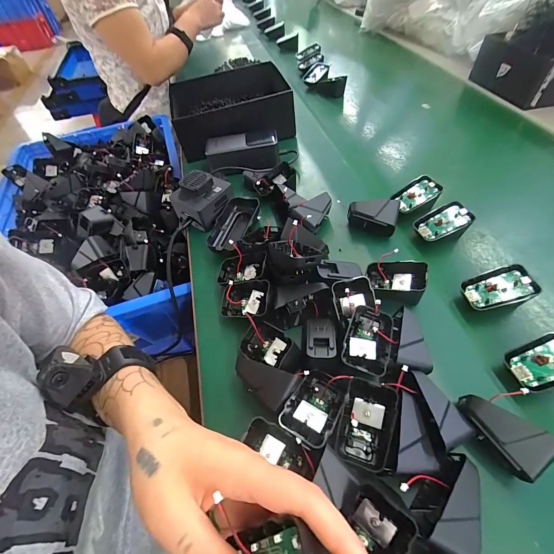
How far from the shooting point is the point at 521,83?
0.635m

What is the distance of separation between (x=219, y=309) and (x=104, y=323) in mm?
124

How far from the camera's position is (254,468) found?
161mm

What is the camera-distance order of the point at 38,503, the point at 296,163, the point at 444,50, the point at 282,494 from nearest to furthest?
the point at 282,494
the point at 38,503
the point at 296,163
the point at 444,50

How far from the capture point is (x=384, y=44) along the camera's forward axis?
3.595ft

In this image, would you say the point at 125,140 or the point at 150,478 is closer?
the point at 150,478

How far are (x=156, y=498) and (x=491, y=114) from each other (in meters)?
0.941

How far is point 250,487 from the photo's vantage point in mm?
156

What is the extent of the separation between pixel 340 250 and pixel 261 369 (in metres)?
0.211

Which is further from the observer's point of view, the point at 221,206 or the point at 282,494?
the point at 221,206

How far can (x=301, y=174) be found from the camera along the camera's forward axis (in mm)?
552

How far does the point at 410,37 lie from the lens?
100.3cm

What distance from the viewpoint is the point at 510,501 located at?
9.46 inches

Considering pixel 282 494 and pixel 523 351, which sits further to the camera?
pixel 523 351

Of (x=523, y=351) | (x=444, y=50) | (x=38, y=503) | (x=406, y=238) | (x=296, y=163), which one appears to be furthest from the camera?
(x=444, y=50)

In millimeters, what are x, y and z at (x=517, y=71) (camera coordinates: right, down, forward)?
(509, -435, 633)

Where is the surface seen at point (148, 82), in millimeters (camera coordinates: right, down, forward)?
(-375, -567, 869)

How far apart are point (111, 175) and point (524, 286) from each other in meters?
0.690

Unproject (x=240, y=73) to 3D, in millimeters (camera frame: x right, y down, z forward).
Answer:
(-84, -469, 688)

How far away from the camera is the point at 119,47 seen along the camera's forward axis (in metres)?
0.778

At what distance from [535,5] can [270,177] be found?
69.1cm

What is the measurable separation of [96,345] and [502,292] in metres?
0.435

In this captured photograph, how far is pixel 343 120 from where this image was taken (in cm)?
72.3
